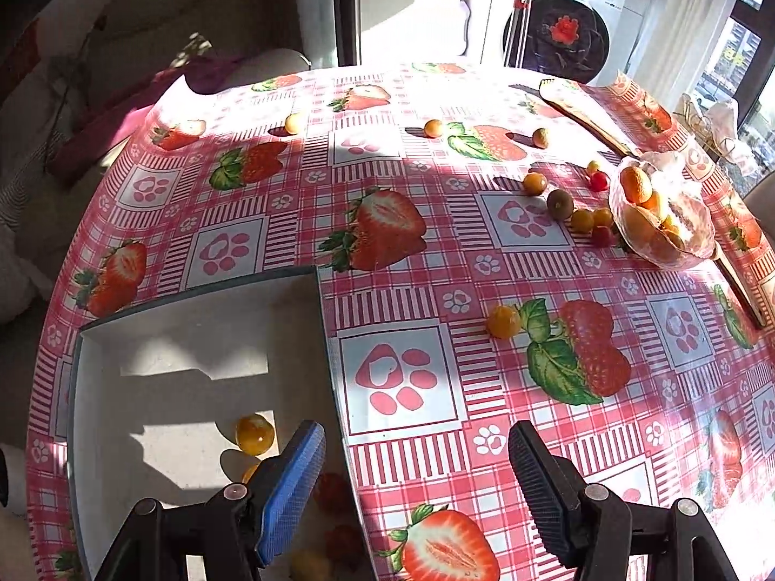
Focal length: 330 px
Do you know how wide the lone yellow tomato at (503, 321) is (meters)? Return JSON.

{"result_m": 0.023}

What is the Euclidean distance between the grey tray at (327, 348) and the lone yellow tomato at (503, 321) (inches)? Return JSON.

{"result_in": 4.2}

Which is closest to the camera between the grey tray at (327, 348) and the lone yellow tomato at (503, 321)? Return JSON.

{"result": "grey tray"}

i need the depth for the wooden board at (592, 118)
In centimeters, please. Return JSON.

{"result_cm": 36.6}

